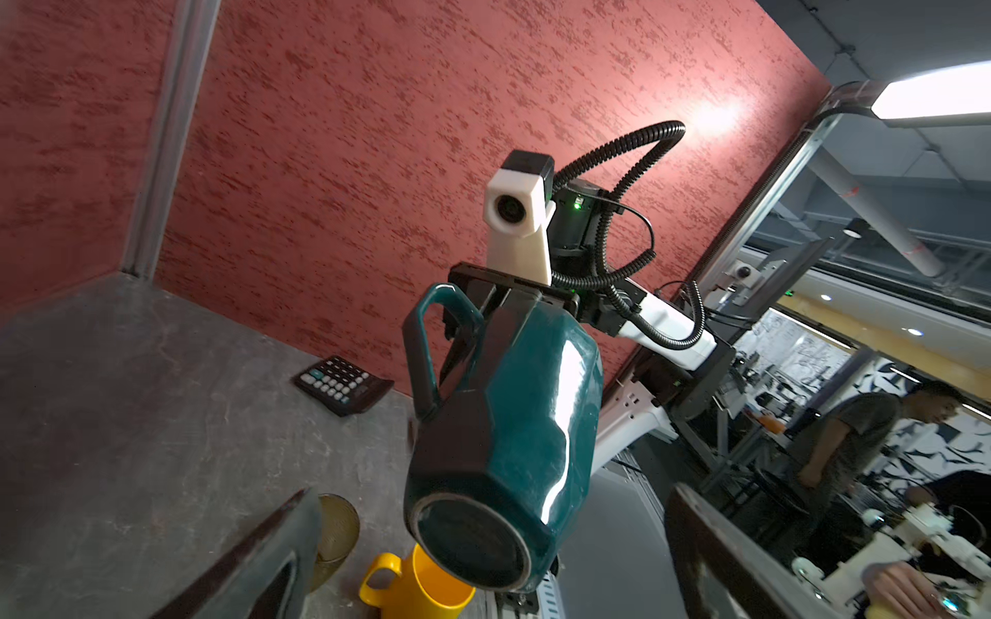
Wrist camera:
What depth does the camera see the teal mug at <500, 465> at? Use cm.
12 centimeters
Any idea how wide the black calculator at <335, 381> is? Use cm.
14 centimeters
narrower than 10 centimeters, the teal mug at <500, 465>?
Yep
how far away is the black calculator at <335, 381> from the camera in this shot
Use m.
0.65 meters
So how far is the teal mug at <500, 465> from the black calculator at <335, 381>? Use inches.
24 inches
